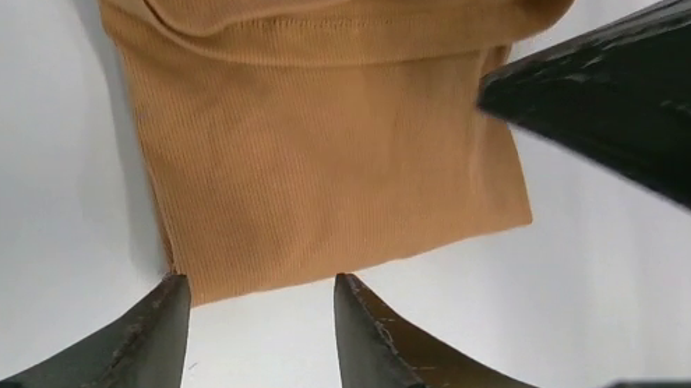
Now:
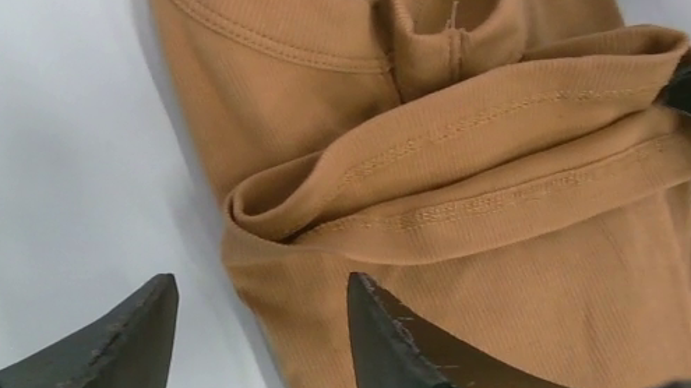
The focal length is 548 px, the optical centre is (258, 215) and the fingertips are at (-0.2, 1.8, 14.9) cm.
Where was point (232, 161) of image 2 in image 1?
out of view
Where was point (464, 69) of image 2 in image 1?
out of view
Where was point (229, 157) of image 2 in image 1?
out of view
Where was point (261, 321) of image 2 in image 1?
[119, 51]
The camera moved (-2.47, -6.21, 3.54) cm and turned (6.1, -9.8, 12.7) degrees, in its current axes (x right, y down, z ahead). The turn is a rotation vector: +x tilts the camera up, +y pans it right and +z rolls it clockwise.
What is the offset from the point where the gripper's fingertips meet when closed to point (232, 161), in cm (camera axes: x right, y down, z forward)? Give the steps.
Same point in image 1: out of view, so can't triangulate
Depth by eye ≈ 17.5 cm
Right of the camera = (x − centre x) × depth ÷ focal length = (232 − 258) × 17.5 ÷ 548 = -0.8 cm
Down from the camera = (y − centre y) × depth ÷ focal length = (161 − 215) × 17.5 ÷ 548 = -1.7 cm
Offset = (right, down, depth) − fingertips = (-0.8, -1.7, 17.5) − (-0.2, 1.8, 14.9) = (-0.6, -3.5, 2.6) cm
Between the fingers? no
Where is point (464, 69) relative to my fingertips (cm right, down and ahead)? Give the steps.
Same point in image 1: out of view, so can't triangulate
Depth by eye ≈ 17.8 cm
Right of the camera = (x − centre x) × depth ÷ focal length = (464 − 258) × 17.8 ÷ 548 = 6.7 cm
Down from the camera = (y − centre y) × depth ÷ focal length = (69 − 215) × 17.8 ÷ 548 = -4.7 cm
Offset = (right, down, depth) − fingertips = (6.7, -4.7, 17.8) − (-0.2, 1.8, 14.9) = (6.9, -6.5, 2.9) cm
Between the fingers? no
